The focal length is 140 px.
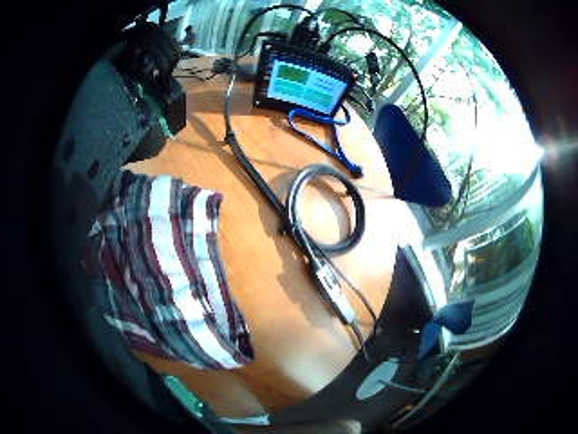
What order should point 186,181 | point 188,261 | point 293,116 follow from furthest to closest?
point 293,116, point 186,181, point 188,261

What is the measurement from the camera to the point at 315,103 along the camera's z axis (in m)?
0.183

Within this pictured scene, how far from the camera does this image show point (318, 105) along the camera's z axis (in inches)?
7.31

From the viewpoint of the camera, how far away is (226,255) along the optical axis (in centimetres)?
10.0

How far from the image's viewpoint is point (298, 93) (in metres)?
0.166

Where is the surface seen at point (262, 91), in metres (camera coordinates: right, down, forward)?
(-0.040, -0.146, 0.159)

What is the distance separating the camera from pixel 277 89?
0.524 ft

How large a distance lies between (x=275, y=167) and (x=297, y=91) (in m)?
0.118

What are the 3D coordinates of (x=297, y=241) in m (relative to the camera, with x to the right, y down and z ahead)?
(0.005, 0.039, 0.120)

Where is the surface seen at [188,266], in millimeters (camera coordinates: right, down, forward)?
(-69, 47, 74)

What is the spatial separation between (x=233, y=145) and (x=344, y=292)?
7.34 inches

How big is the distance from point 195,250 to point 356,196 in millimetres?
172

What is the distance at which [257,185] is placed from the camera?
12.9 cm

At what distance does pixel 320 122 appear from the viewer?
0.206 metres

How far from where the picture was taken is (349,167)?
185 mm

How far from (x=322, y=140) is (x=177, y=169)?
0.183 meters

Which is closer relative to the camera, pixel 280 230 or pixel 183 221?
pixel 183 221

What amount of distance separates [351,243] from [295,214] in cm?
7.2

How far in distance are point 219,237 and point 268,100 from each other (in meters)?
0.186

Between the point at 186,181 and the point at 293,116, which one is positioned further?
the point at 293,116

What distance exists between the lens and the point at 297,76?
14.6cm

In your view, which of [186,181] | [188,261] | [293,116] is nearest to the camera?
[188,261]
